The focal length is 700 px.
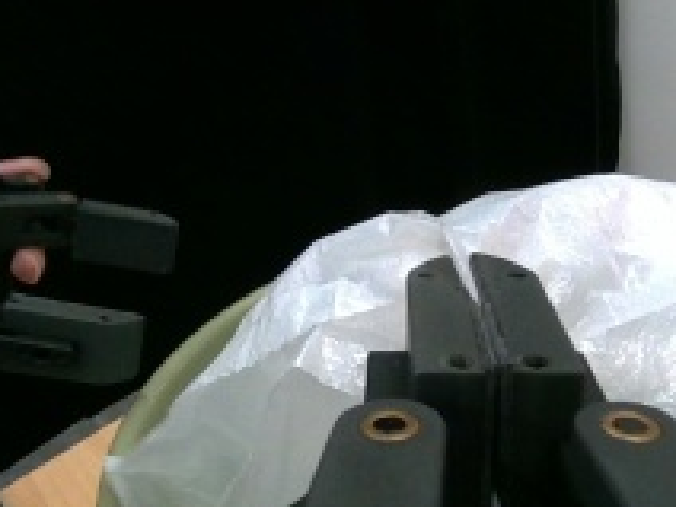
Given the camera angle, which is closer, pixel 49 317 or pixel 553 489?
pixel 553 489

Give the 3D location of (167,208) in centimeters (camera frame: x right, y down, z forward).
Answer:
(-30.8, -8.1, 131.0)

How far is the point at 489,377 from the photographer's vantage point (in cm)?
8.0

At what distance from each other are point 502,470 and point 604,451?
0.059ft

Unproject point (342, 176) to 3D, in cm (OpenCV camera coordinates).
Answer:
(1.5, -17.0, 156.3)

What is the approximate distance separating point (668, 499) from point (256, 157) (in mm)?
1377

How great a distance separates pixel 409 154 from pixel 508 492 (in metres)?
1.638

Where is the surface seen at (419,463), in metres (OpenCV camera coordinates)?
(0.008, 0.020, 0.063)

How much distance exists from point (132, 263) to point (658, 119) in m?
1.832

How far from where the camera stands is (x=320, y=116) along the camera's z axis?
1.481 metres

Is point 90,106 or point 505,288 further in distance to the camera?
point 90,106

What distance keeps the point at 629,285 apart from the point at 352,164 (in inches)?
56.45

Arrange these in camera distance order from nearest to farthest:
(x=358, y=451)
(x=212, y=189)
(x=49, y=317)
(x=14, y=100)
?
(x=358, y=451)
(x=49, y=317)
(x=14, y=100)
(x=212, y=189)

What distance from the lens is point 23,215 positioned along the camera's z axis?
283mm

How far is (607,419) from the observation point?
6.9 cm

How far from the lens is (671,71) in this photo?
1.741 metres

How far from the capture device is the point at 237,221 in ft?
4.638

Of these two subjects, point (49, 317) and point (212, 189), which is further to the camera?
point (212, 189)

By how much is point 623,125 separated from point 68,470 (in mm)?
1784

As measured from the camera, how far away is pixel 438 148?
5.646 ft

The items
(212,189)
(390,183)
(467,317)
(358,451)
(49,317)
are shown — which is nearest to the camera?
(358,451)

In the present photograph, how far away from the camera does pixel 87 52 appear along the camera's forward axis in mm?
1146

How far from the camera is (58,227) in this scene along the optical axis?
293 millimetres
